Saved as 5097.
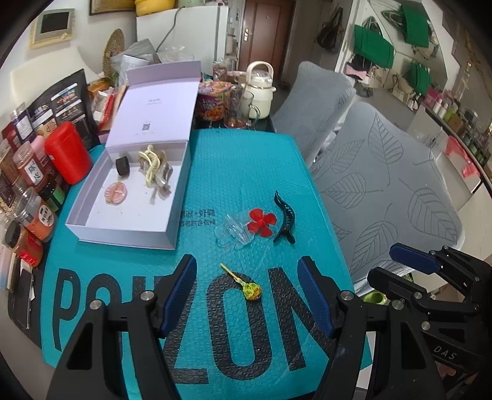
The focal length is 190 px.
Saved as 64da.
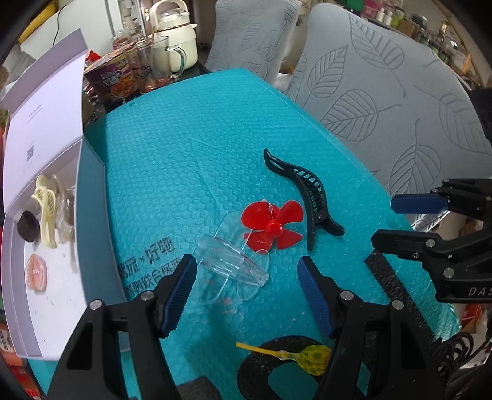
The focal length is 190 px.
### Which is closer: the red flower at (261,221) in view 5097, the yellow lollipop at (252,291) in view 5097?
yellow lollipop

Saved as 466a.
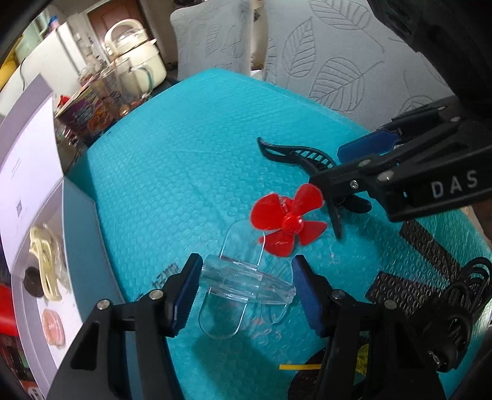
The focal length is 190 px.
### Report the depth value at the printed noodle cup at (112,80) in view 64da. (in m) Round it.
0.24

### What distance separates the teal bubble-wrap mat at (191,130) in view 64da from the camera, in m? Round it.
0.22

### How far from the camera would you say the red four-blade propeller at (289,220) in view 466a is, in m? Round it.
0.11

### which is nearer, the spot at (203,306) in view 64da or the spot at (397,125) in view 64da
spot at (203,306) in view 64da

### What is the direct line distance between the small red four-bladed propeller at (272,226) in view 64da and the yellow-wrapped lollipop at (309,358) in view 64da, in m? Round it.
0.11

